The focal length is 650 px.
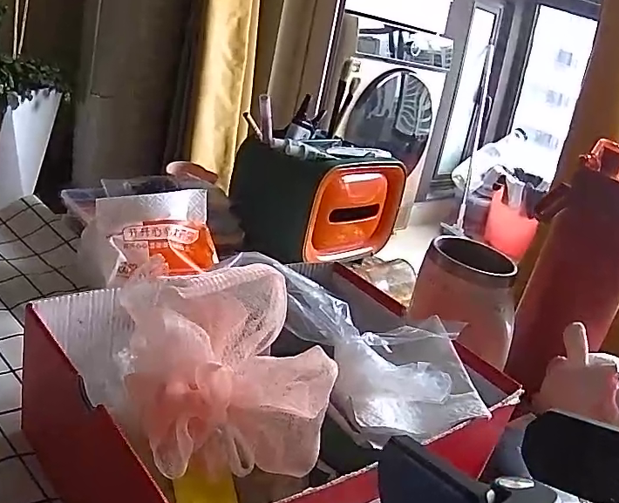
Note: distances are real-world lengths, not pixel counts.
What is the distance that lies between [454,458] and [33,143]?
5.581 ft

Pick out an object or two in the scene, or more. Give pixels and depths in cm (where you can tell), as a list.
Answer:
- orange snack bag [160, 247]: 59.2 cm
- pink mesh bath pouf [221, 377]
- crumpled clear plastic bag [378, 360]
- green-orange organizer [322, 212]: 72.8 cm

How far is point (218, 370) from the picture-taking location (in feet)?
1.078

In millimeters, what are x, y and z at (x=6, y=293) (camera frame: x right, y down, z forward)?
(-282, 38, 564)

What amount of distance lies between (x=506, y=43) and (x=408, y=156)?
0.967 metres

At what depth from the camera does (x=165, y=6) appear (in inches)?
68.73

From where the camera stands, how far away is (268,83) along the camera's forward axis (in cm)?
186.0

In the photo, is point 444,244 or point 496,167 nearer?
point 444,244

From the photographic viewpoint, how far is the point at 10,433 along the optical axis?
40.2 centimetres

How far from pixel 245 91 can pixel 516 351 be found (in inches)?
54.18

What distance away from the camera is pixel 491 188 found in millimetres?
2770

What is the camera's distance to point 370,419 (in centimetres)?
37.6

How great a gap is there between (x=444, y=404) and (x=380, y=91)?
1.866m

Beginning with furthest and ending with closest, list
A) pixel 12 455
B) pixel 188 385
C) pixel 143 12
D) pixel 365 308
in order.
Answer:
pixel 143 12 > pixel 365 308 > pixel 12 455 > pixel 188 385

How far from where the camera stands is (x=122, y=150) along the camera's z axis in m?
1.897

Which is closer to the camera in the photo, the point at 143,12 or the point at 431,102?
the point at 143,12

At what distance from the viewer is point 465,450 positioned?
0.390 m

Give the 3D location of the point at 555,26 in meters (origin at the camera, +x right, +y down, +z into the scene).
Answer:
(1.188, -1.034, 2.781)
